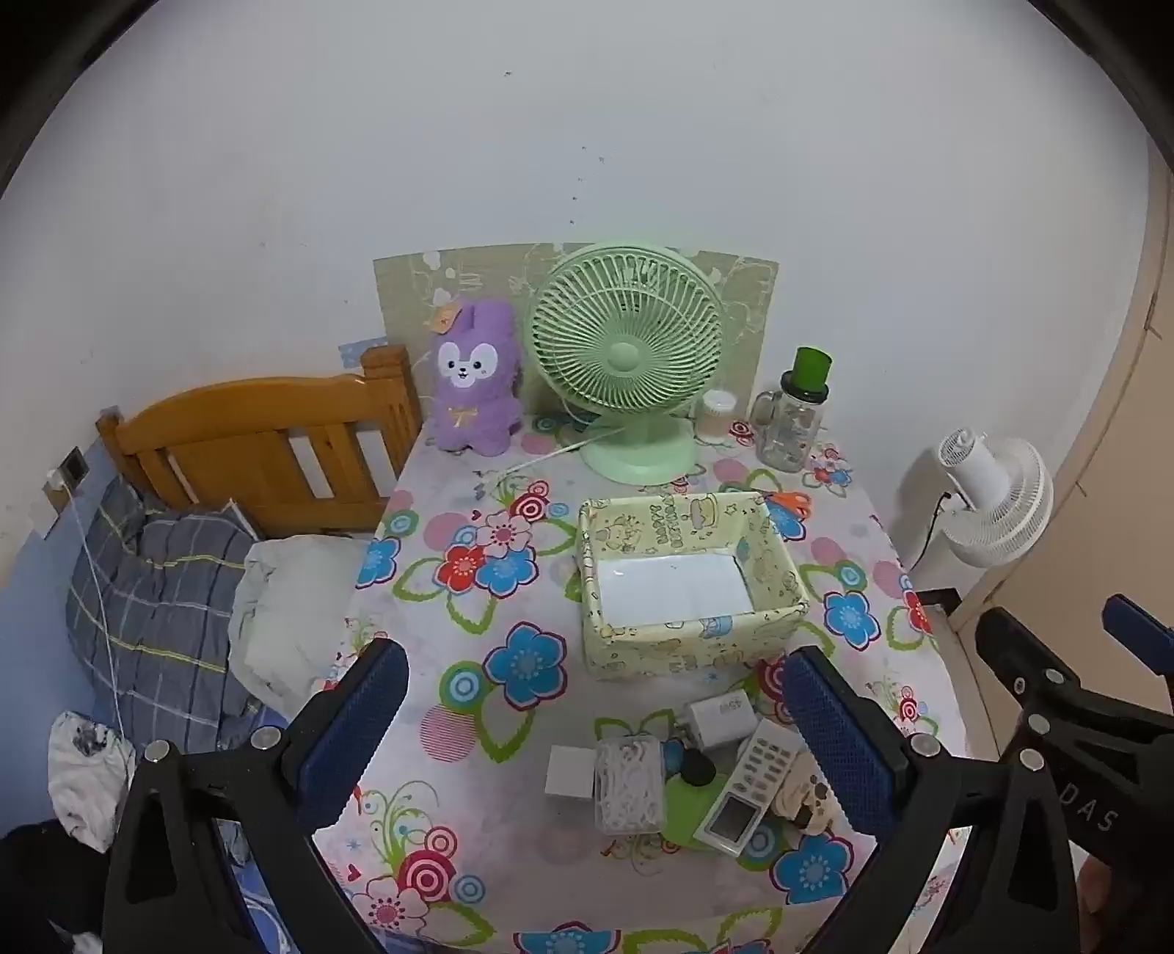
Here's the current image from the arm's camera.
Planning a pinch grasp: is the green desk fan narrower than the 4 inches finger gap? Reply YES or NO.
NO
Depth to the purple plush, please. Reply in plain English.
The purple plush appears at a camera distance of 23.7 inches.
